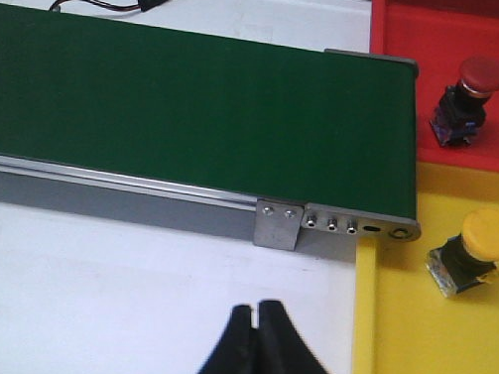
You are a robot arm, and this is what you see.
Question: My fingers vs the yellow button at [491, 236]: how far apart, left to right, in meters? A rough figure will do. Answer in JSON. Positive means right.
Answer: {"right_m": 0.15}

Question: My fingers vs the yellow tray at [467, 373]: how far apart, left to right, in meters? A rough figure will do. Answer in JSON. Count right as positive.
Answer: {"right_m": 0.15}

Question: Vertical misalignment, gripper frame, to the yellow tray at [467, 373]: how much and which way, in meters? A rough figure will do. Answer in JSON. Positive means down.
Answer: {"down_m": 0.16}

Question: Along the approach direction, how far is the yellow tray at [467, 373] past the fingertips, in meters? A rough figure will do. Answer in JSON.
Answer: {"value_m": 0.19}

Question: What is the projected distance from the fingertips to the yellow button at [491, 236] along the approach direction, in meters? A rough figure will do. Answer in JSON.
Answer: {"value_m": 0.20}

